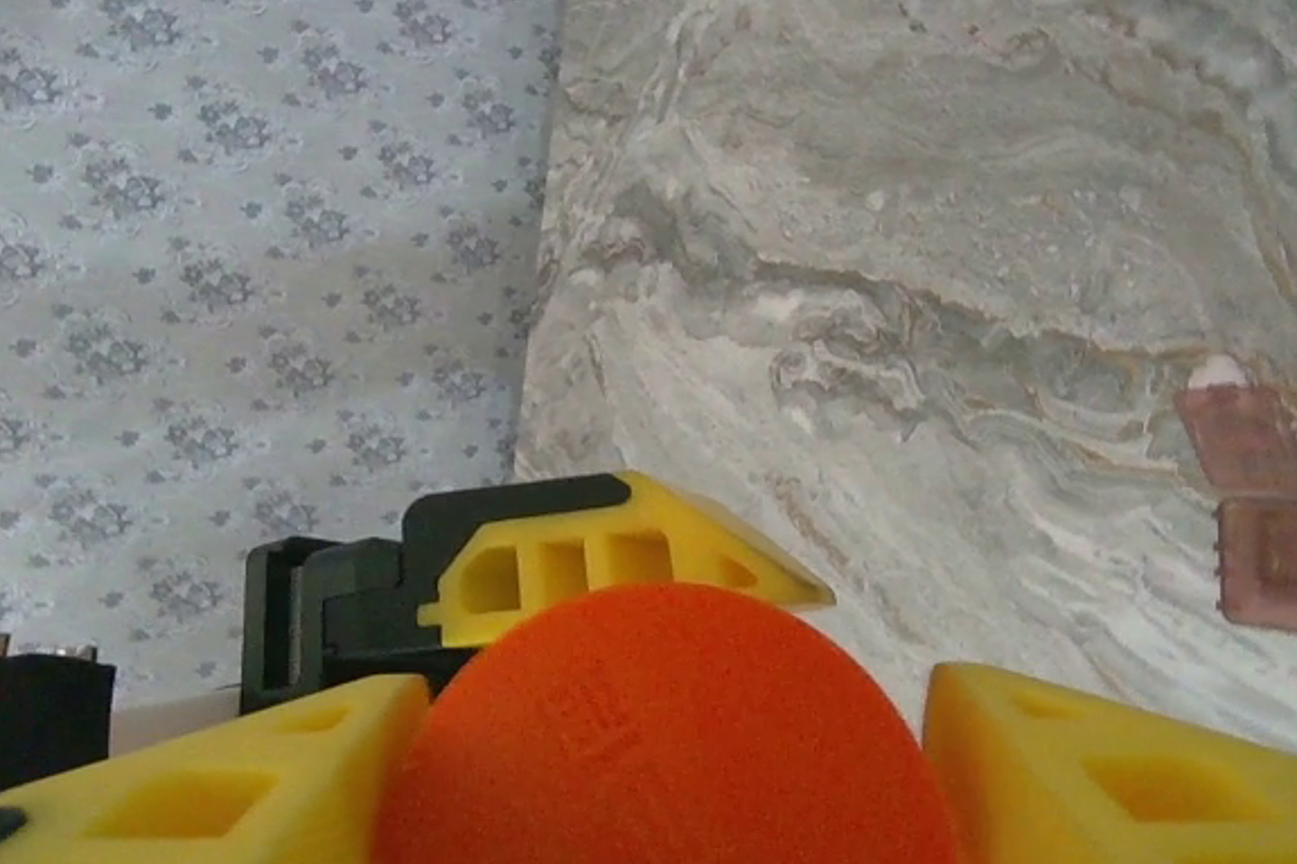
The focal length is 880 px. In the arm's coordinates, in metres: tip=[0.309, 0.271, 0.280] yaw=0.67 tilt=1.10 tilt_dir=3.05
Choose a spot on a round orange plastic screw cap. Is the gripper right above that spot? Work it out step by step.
Round orange plastic screw cap: at (675, 750)
Spot straight below the gripper: right of the image
Offset right in the image ≈ 0.018 m (measured in the arm's xy plane; from this camera angle, the point appears left of the landing spot)
Offset up in the image ≈ 0.000 m
Image right, in the arm's axes = (cos(yaw), sin(yaw)) = (cos(0.67), sin(0.67)) = (0.784, 0.621)
Image up, in the arm's axes = (-sin(yaw), cos(yaw)) = (-0.621, 0.784)
Move = offset right × image right + offset up × image up = 0.018 × (0.784, 0.621) + 0.000 × (-0.621, 0.784) = (0.014, 0.011) m
New position = tip + move = (0.309, 0.271) + (0.014, 0.011) = (0.323, 0.282) m
Length of the move = √(0.014² + 0.011²) = 0.018 m
Lined up (within 0.02 m)? 0.018 < 0.02, so yes
